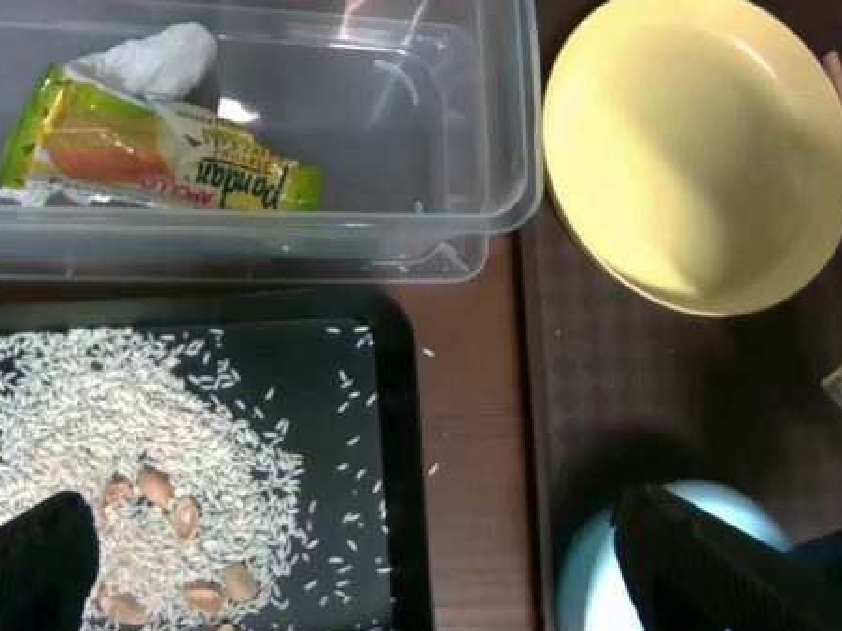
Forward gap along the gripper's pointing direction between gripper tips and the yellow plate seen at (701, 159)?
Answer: 0.275 m.
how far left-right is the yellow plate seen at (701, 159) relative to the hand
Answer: 0.200 m right.
